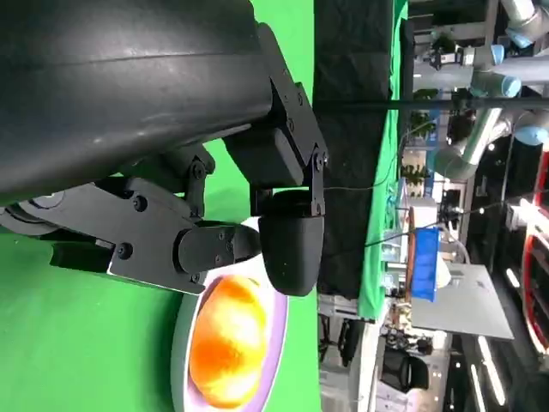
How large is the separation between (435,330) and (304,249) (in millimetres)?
1368

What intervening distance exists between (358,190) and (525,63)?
1091mm

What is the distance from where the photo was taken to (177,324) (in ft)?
0.721

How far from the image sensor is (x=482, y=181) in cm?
534.8

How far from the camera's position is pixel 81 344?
163mm

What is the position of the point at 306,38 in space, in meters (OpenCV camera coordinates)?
(0.042, -0.257, 0.508)

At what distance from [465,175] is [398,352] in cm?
266.7

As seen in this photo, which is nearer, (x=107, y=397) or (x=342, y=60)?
(x=107, y=397)

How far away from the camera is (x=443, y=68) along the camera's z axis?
1.460 meters

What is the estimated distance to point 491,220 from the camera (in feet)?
17.637

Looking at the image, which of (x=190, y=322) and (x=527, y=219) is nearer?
(x=190, y=322)

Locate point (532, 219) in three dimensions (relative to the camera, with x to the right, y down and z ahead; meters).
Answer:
(3.857, 0.184, 5.090)

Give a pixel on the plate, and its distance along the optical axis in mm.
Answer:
[184, 344], 208 mm

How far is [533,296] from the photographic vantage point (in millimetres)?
5101

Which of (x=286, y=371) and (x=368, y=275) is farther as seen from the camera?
(x=368, y=275)

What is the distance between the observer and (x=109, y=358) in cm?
17.9

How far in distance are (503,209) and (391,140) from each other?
5381mm

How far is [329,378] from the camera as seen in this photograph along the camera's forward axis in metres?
1.295
